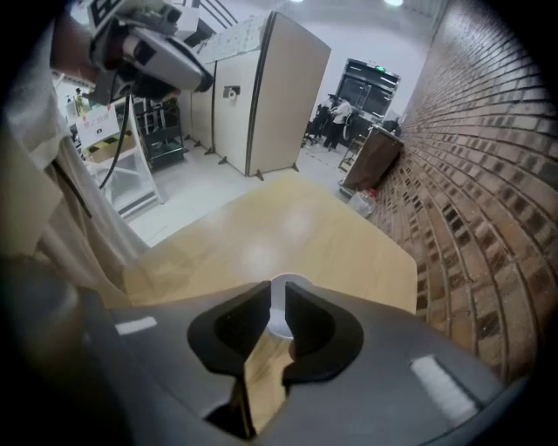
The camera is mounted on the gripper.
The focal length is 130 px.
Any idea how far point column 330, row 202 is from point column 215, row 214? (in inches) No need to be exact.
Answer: Approx. 14 in.
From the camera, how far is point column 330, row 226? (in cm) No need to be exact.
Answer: Approx. 36 cm.
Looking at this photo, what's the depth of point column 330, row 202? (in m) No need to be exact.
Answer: Approx. 0.43 m.
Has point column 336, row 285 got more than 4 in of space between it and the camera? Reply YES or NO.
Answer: YES.
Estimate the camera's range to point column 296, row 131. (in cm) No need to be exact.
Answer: Approx. 163 cm.
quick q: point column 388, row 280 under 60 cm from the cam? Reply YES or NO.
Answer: YES.
